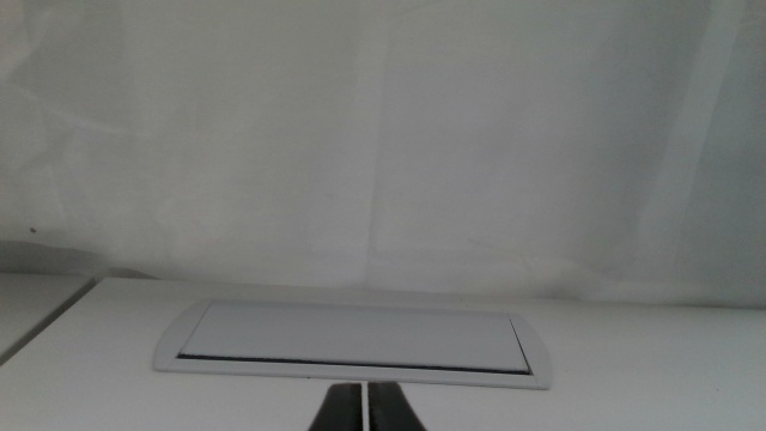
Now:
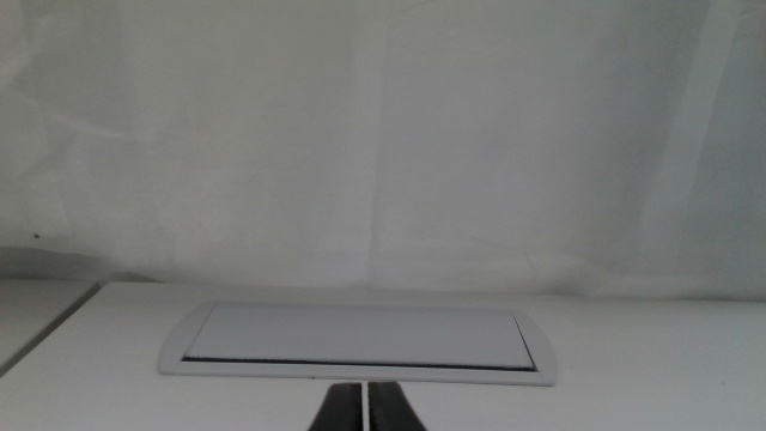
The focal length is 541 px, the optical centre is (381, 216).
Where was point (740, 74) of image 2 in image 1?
[739, 82]
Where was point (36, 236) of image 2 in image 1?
[32, 230]
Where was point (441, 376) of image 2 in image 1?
[436, 378]
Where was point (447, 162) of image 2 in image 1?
[446, 164]
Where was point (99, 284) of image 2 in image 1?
[95, 279]
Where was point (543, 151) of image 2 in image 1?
[543, 155]
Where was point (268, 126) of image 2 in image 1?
[268, 124]
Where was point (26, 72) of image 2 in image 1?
[26, 66]
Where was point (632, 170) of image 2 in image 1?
[630, 175]
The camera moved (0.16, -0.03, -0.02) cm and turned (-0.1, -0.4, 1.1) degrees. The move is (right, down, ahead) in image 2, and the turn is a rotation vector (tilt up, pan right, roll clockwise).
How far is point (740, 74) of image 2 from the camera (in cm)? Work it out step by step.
In image 1: (739, 82)
Lens distortion: small
Corrected for the turn = (739, 82) rotated by (0.1, 0.4, -1.1) degrees = (742, 73)
Parallax in x = 742 - 740 = 2 px, too small to triangulate
Depth by eye ≈ 49.5 cm
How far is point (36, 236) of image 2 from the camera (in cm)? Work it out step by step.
In image 1: (32, 230)
Lens distortion: small
Corrected for the turn = (32, 230) rotated by (0.1, 0.4, -1.1) degrees = (38, 236)
Parallax in x = 38 - 36 = 2 px, too small to triangulate
Depth by eye ≈ 58.2 cm
